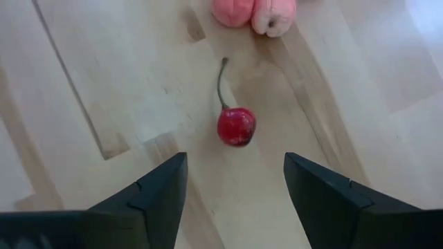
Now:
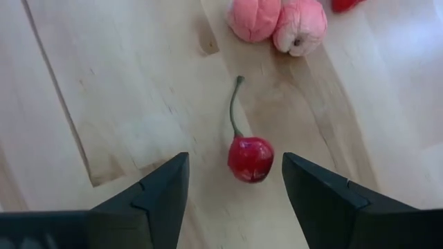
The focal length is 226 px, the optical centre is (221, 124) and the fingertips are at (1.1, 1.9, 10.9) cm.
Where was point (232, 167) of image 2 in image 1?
[221, 135]
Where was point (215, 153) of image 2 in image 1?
[207, 125]
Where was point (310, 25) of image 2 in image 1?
[280, 8]
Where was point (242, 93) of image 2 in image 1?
[227, 72]
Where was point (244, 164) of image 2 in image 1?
[231, 131]
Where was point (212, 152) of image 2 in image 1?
[204, 124]
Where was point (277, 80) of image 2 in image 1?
[257, 59]
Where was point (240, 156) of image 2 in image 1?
[227, 124]
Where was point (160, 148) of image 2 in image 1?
[159, 124]
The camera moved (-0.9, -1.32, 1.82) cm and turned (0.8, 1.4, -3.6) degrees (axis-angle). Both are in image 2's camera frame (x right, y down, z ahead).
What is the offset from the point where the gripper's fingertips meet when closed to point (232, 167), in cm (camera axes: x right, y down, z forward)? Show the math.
In image 1: (221, 135)
Lens distortion: small
Corrected for the turn = (221, 135) rotated by (-0.8, -1.4, 3.6) degrees = (215, 138)
Parallax in y = 138 − 167 = -29 px
Pixels from centre = 138 − 124 = 14 px
Depth = (focal length × move down − pixels from centre × move ahead) / parallax = (226 × (-1.32) − 14 × 1.82) / (-29) = (-298.32 − 25.48) / (-29) = -323.8 / (-29) = 11.2 cm
Right of the camera = (x − centre x) × depth / focal length = (232 − 221) × 11.2 / 226 = 0.5 cm
Down from the camera = (y − centre y) × depth / focal length = (167 − 124) × 11.2 / 226 = 2.1 cm
Offset = (right, down, depth) − fingertips = (0.5, 2.1, 11.2) − (1.1, 1.9, 10.9) = (-0.6, 0.2, 0.3) cm
Would the fingertips close on that exact spot? yes
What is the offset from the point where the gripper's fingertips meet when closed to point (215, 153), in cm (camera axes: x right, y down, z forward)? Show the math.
In image 1: (207, 125)
Lens distortion: small
Corrected for the turn = (207, 125) rotated by (-0.8, -1.4, 3.6) degrees = (201, 127)
Parallax in y = 127 − 153 = -26 px
Pixels from centre = 127 − 124 = 3 px
Depth = (focal length × move down − pixels from centre × move ahead) / parallax = (226 × (-1.32) − 3 × 1.82) / (-26) = (-298.32 − 5.46) / (-26) = -303.78 / (-26) = 11.7 cm
Right of the camera = (x − centre x) × depth / focal length = (215 − 221) × 11.7 / 226 = -0.3 cm
Down from the camera = (y − centre y) × depth / focal length = (153 − 124) × 11.7 / 226 = 1.5 cm
Offset = (right, down, depth) − fingertips = (-0.3, 1.5, 11.7) − (1.1, 1.9, 10.9) = (-1.4, -0.4, 0.8) cm
Would the fingertips close on that exact spot? maybe
